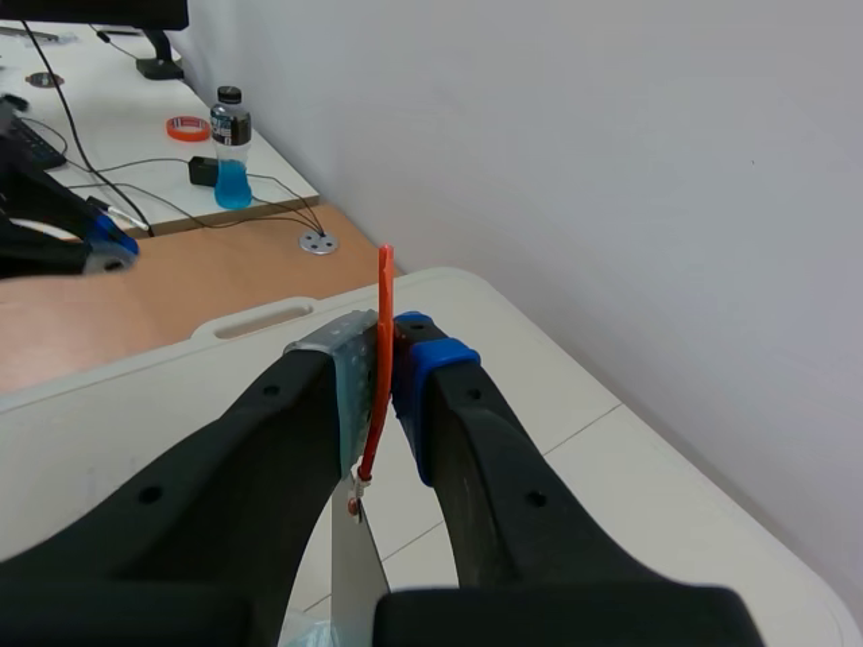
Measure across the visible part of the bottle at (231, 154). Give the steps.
Actual size ≈ 22.1 cm
Opposite edges: (231, 86), (231, 208)
Size in pixels = 208 − 86 = 122 px
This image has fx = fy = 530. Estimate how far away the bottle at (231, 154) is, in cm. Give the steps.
Depth = focal length × actual size ÷ size in pixels = 530 × 22.1 ÷ 122 = 96.0 cm
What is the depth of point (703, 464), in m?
0.648
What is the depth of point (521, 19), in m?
0.648
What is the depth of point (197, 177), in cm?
102.9
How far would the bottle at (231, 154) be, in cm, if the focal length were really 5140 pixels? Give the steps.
Depth = focal length × actual size ÷ size in pixels = 5140 × 22.1 ÷ 122 = 931.1 cm
